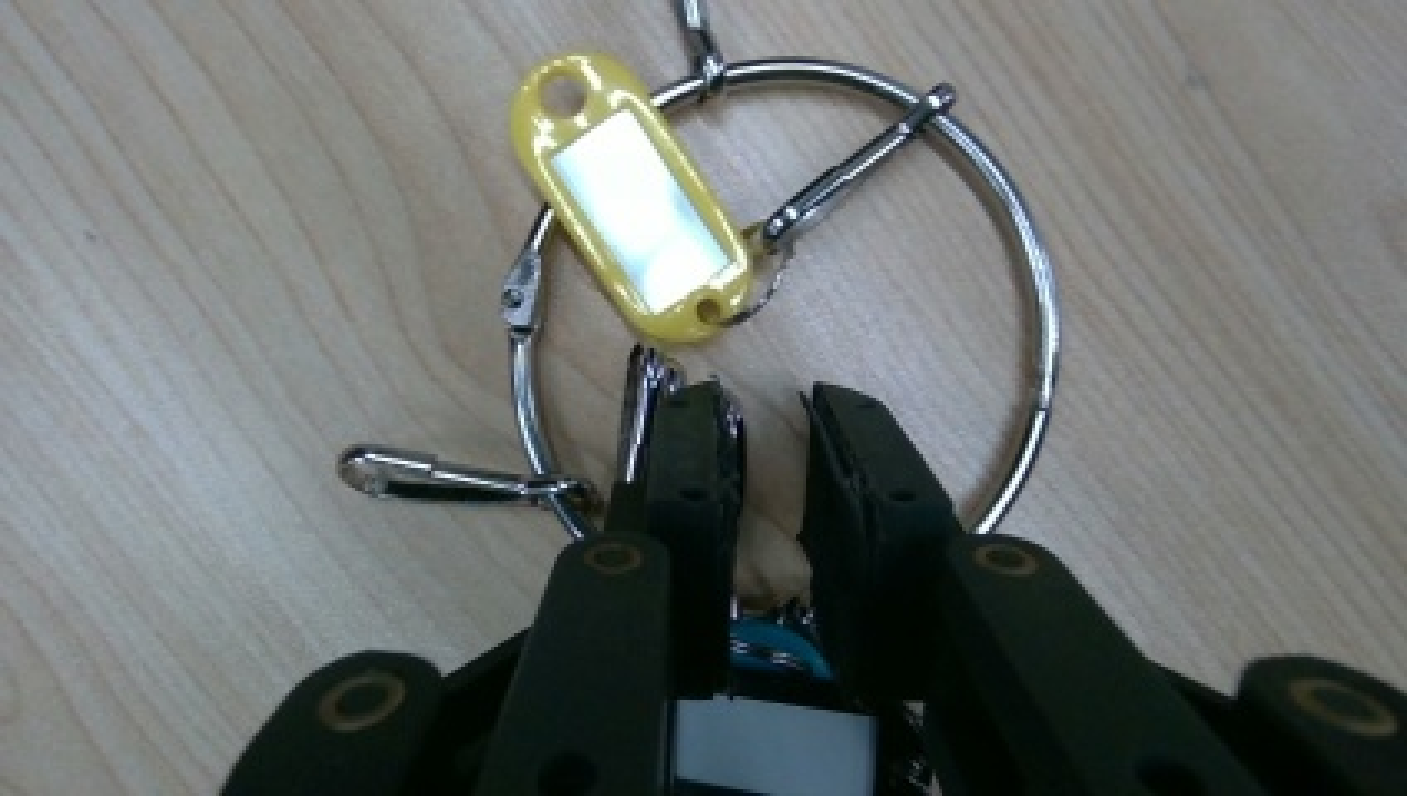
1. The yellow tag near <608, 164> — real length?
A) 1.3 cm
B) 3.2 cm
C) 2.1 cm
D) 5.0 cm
D
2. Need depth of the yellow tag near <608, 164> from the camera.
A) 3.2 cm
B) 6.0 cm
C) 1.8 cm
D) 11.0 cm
D
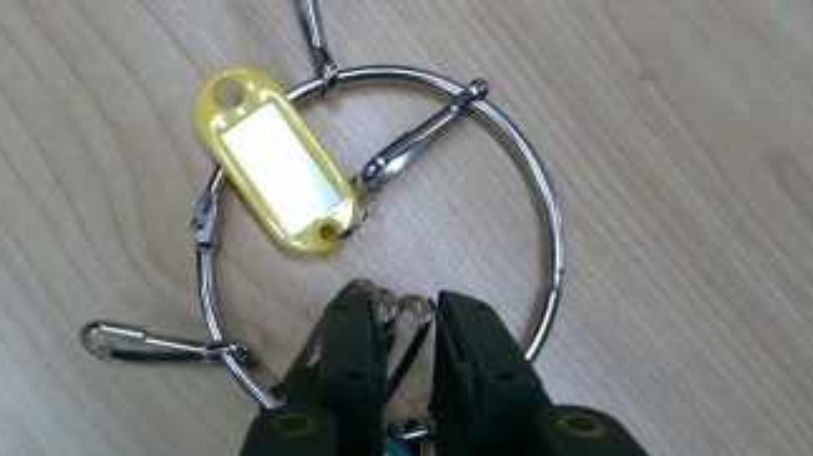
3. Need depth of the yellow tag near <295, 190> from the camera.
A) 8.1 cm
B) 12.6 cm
B
